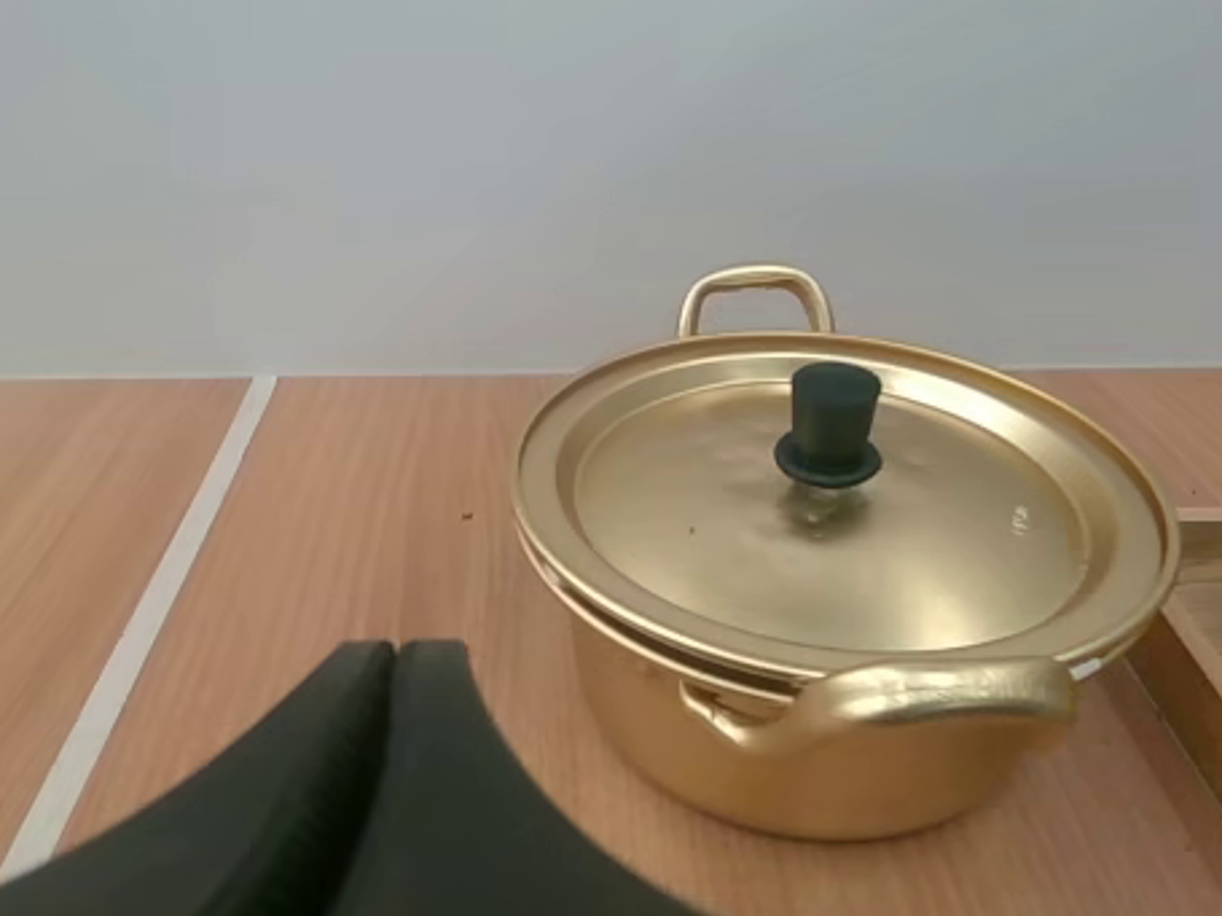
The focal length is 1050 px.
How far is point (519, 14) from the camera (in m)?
0.416
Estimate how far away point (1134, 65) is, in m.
0.418
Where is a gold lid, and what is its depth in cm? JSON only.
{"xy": [1005, 533], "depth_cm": 26.0}
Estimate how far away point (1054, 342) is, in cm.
48.2
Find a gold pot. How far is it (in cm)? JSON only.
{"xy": [844, 592], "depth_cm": 24.3}
